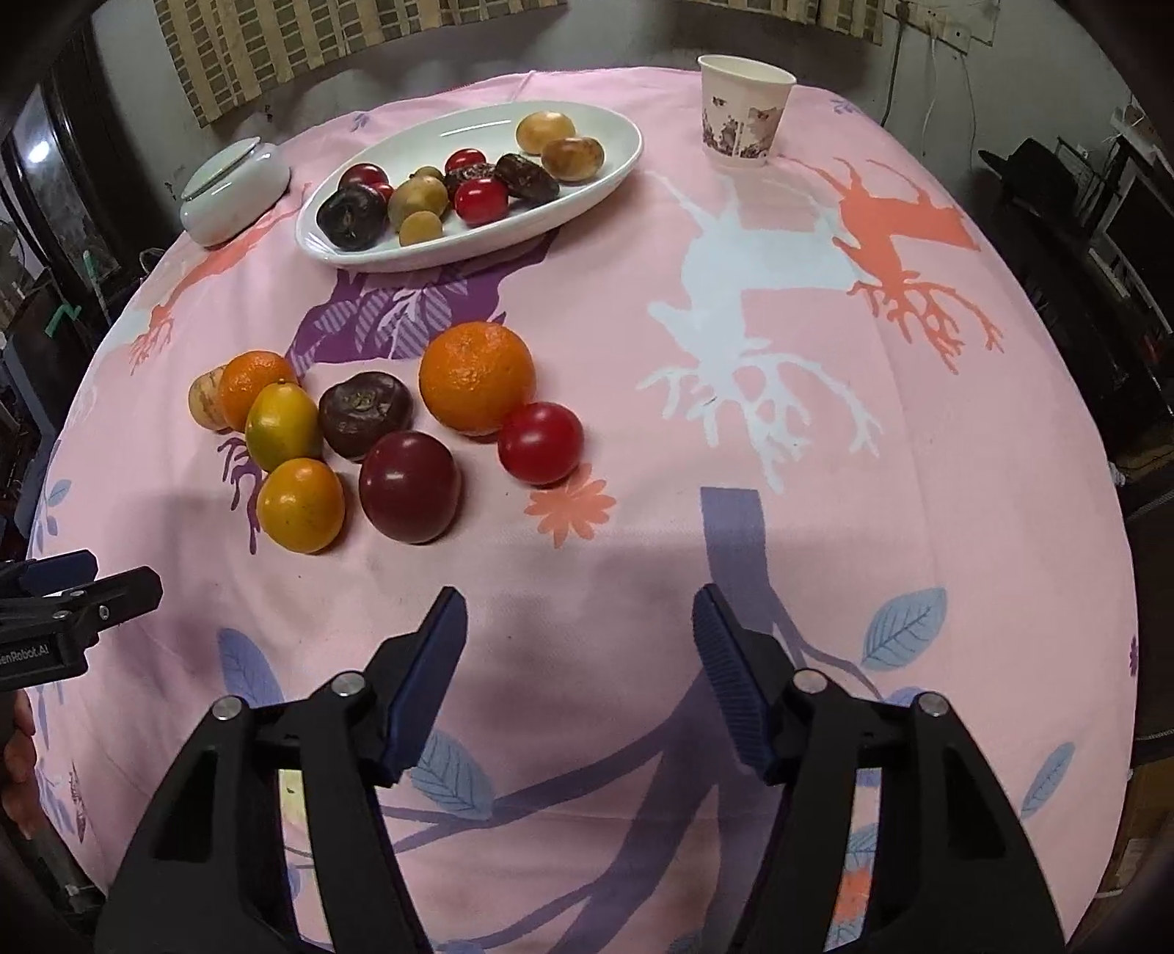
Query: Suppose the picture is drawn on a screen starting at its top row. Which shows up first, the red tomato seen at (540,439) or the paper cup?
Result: The paper cup.
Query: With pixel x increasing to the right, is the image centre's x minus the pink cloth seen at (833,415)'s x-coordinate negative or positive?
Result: Negative.
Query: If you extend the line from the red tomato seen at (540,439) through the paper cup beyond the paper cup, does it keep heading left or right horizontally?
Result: Right.
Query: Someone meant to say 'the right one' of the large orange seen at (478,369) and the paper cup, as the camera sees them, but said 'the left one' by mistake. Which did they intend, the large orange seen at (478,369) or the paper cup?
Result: The paper cup.
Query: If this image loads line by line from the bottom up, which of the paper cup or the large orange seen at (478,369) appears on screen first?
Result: The large orange.
